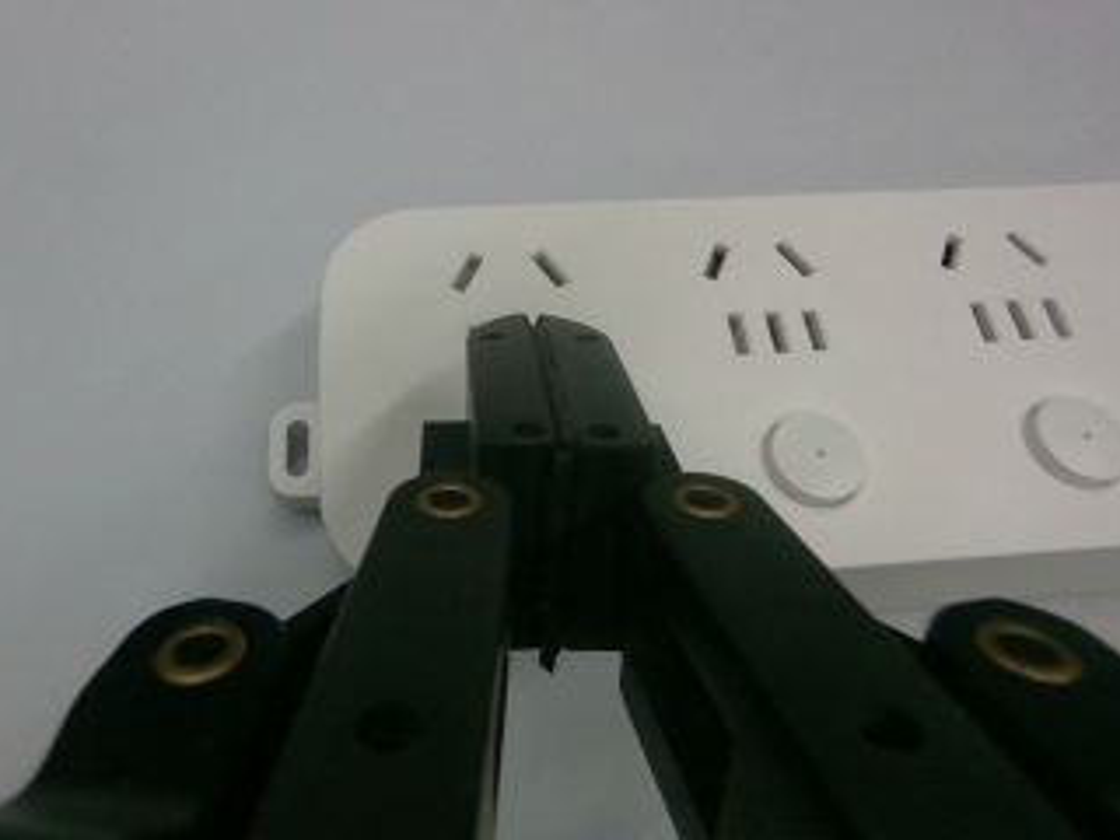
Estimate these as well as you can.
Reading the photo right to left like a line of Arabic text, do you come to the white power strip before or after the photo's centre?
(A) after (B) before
B

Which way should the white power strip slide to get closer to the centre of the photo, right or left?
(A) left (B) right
A

